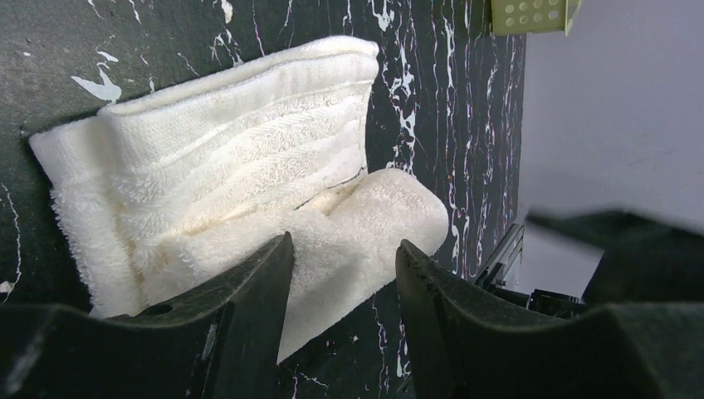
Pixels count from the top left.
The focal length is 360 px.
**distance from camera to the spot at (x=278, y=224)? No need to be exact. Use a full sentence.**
The estimated depth of the spot at (x=278, y=224) from the camera is 15 cm.

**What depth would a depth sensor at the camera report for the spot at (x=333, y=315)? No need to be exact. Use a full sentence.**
The scene depth at the spot at (x=333, y=315) is 16 cm.

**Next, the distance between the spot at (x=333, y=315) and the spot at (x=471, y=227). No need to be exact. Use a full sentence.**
The Euclidean distance from the spot at (x=333, y=315) to the spot at (x=471, y=227) measures 36 cm.

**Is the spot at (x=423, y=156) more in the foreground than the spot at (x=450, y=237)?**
yes

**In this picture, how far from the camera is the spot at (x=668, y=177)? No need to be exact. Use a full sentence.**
The spot at (x=668, y=177) is at a depth of 62 cm.

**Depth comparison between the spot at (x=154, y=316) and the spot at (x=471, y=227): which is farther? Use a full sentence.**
In terms of distance to the camera, between the spot at (x=154, y=316) and the spot at (x=471, y=227) the larger belongs to the spot at (x=471, y=227).

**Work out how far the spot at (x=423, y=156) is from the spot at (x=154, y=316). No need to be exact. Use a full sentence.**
The distance separating the spot at (x=423, y=156) and the spot at (x=154, y=316) is roughly 28 cm.

